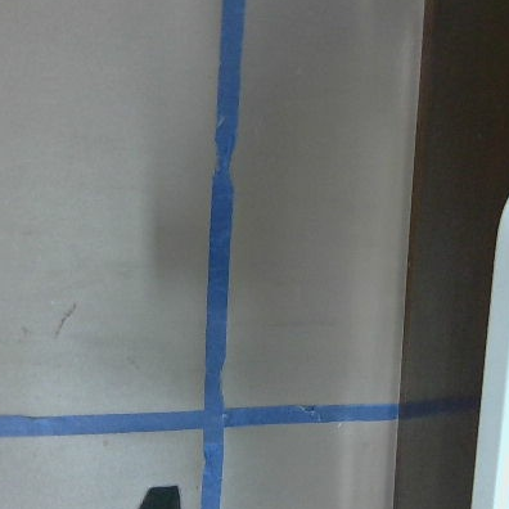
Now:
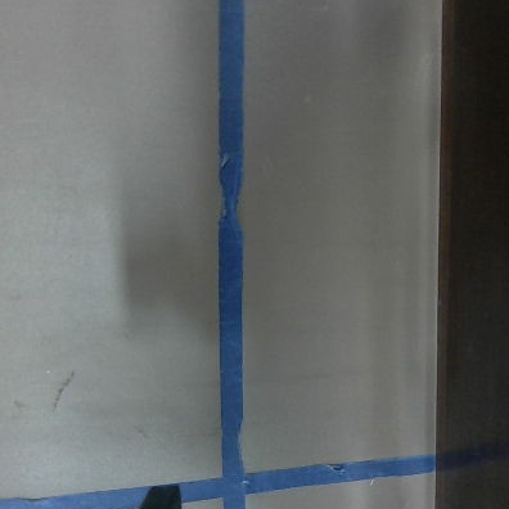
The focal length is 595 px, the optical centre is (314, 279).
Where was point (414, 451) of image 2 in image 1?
[379, 399]
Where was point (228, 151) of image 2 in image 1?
[224, 113]
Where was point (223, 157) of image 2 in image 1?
[219, 118]
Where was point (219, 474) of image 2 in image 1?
[201, 407]
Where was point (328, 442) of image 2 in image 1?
[301, 385]
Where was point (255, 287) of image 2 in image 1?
[242, 238]
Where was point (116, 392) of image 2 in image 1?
[112, 325]
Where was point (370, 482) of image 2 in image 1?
[338, 425]
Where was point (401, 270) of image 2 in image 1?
[376, 233]
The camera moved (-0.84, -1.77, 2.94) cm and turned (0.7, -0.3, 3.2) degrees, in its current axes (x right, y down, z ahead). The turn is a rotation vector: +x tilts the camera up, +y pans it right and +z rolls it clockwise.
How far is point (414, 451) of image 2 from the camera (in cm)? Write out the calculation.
Match in image 1: (379, 399)
Lens distortion: small
Corrected for the turn = (379, 399) rotated by (-0.7, 0.3, -3.2) degrees = (389, 403)
Parallax in y = 403 − 451 = -48 px
Pixels from centre = 403 − 279 = 124 px
Depth = (focal length × move down − pixels from centre × move ahead) ÷ parallax = (595 × (-1.77) − 124 × 2.94) ÷ (-48) = (-1053.15 − 364.56) ÷ (-48) = -1417.71 ÷ (-48) = 29.5 cm
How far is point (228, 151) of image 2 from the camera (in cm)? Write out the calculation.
Match in image 1: (224, 113)
Lens distortion: small
Corrected for the turn = (224, 113) rotated by (-0.7, 0.3, -3.2) degrees = (219, 126)
Parallax in y = 126 − 151 = -25 px
Pixels from centre = 126 − 279 = -153 px
Depth = (focal length × move down − pixels from centre × move ahead) ÷ parallax = (595 × (-1.77) − (-153) × 2.94) ÷ (-25) = (-1053.15 − (-449.82)) ÷ (-25) = -603.33 ÷ (-25) = 24.1 cm
